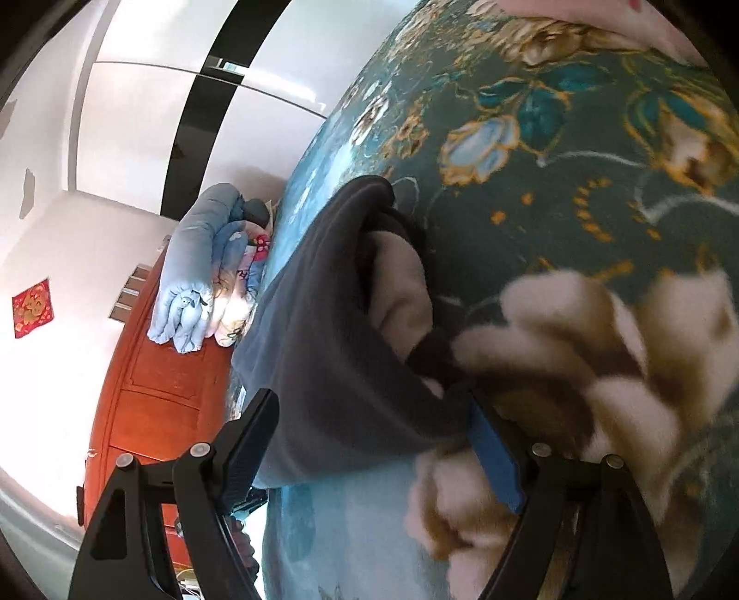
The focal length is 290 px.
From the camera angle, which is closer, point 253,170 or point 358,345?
point 358,345

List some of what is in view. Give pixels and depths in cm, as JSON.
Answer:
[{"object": "wooden cabinet", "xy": [153, 393], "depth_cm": 90.7}]

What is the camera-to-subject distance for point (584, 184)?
86 mm

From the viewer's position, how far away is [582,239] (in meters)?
0.087

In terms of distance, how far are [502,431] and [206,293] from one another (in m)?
1.036

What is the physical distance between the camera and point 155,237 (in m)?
1.478

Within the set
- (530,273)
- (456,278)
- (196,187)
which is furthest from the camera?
(196,187)

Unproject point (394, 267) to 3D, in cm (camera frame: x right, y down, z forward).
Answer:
(1.3, -2.7, 15.1)

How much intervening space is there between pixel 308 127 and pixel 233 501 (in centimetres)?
171.1

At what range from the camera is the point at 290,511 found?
26.9 centimetres

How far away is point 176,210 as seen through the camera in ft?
5.126

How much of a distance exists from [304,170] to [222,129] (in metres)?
0.785

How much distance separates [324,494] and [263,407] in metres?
0.172

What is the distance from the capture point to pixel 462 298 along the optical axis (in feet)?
0.472

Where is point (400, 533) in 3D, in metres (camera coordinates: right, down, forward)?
(0.018, 0.126, 0.130)

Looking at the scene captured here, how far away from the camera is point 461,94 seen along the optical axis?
191mm

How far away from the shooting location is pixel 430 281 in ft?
0.565

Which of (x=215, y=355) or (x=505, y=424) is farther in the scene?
(x=215, y=355)
